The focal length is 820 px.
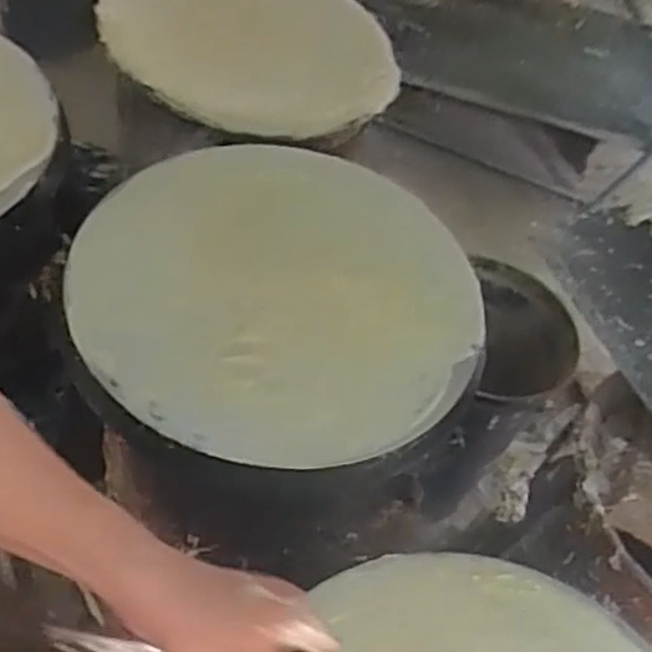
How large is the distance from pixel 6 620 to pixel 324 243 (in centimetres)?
90.4

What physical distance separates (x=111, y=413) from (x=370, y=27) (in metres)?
0.727

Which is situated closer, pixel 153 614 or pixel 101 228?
pixel 153 614

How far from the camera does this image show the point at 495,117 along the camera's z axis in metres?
2.305

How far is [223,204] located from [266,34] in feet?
1.320

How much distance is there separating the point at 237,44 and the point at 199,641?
0.877m

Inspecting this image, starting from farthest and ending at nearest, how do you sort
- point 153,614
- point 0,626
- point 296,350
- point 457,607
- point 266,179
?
point 0,626 → point 266,179 → point 296,350 → point 457,607 → point 153,614

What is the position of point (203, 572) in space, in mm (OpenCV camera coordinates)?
(-64, 129, 414)

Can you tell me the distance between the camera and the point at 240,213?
81.6 cm

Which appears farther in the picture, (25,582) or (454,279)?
(25,582)

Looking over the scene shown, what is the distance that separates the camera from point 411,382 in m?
0.745

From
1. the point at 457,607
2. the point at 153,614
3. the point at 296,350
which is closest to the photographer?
the point at 153,614

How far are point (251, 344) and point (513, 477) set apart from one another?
0.345 metres

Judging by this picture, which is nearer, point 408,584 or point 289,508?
point 408,584

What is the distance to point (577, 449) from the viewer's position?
891 millimetres

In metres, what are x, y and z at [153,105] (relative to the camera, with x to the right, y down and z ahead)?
(-0.216, -0.275, 1.025)

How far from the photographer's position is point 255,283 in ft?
2.521

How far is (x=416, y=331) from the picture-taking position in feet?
2.532

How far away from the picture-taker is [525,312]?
4.728ft

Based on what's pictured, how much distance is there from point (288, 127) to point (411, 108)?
1.346 metres

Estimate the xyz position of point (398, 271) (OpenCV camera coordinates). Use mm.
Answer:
(68, -50, 798)

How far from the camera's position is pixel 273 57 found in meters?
1.085

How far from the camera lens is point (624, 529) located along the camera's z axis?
0.850 m
